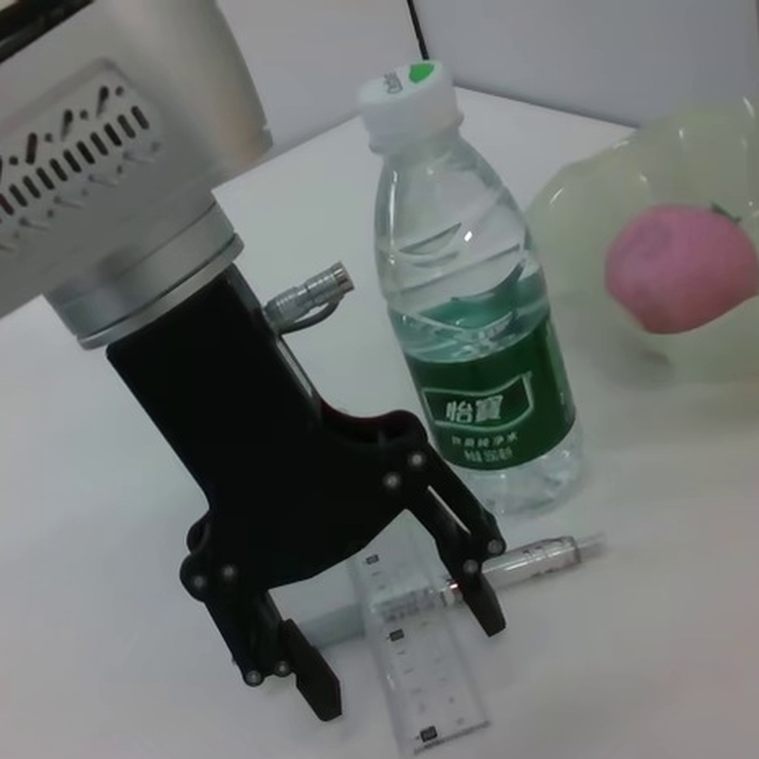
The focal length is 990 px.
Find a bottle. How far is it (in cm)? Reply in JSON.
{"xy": [461, 276], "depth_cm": 34.6}
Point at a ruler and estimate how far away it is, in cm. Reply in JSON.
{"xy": [431, 694], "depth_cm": 34.5}
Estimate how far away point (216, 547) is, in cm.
28.8
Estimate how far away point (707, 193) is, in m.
0.527
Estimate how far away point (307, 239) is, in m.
0.706
